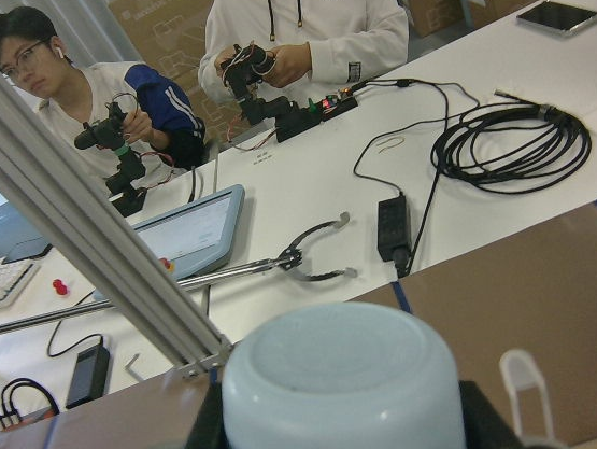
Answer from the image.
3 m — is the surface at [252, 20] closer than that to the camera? Yes
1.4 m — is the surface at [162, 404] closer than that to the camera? Yes
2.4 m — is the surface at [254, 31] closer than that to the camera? Yes
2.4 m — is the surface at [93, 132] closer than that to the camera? Yes
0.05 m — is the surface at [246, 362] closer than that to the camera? No
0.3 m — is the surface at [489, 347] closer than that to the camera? No
